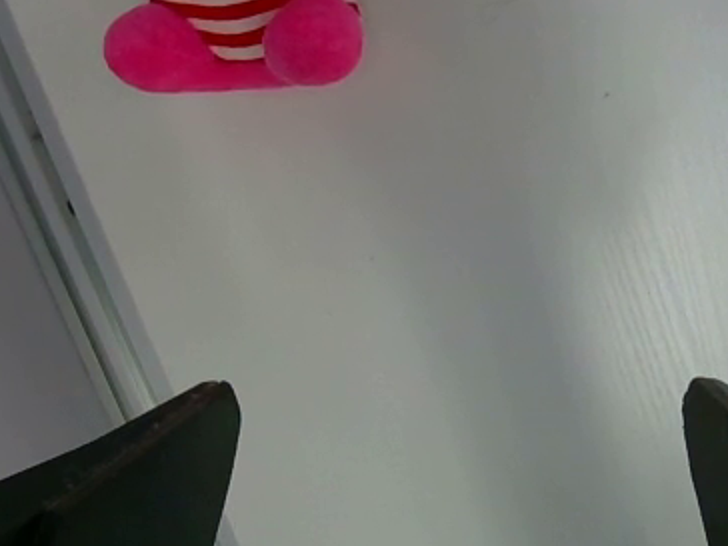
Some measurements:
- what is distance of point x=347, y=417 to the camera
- 42.1 centimeters, roughly.
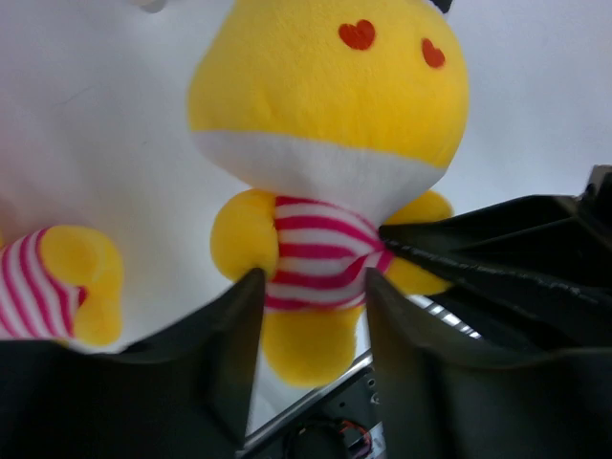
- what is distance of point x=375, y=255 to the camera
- 16.2 centimeters, roughly.
